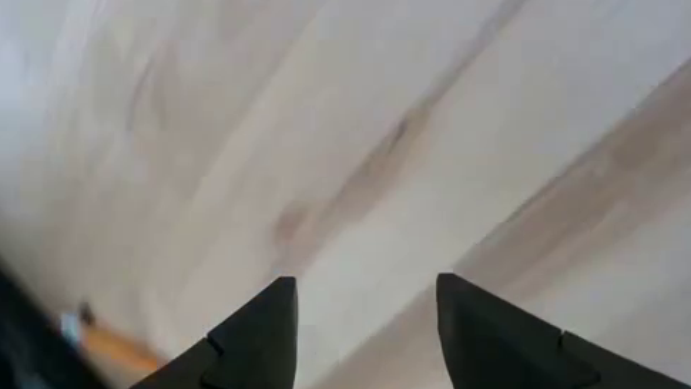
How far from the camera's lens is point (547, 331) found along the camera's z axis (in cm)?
7.6

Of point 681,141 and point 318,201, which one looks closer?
point 681,141

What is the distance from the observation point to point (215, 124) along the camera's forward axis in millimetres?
189

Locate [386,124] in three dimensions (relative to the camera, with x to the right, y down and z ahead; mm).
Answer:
(14, -24, 165)

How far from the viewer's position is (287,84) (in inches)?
6.84

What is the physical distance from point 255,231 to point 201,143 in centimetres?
4.4

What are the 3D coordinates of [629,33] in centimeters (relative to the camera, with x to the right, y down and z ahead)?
(8.0, -4.5, 13.5)

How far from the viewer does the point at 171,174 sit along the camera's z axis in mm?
203

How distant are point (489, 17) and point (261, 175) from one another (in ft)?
0.329

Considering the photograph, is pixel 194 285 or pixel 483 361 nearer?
pixel 483 361

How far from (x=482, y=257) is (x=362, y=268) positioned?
4.6 centimetres

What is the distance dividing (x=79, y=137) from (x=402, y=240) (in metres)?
0.162

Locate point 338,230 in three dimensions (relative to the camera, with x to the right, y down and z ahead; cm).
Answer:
(-0.3, 1.4, 18.1)

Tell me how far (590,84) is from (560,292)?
0.068m

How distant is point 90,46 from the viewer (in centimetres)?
20.1

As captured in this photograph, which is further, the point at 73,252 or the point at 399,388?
the point at 73,252

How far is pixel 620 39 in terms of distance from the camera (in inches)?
5.36

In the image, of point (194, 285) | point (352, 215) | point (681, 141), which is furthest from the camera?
point (194, 285)

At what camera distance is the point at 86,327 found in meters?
0.248

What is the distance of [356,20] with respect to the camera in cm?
15.9

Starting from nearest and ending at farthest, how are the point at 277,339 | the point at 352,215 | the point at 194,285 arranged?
the point at 277,339 → the point at 352,215 → the point at 194,285

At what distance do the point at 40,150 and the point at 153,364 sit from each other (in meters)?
0.126

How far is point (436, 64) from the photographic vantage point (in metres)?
0.154
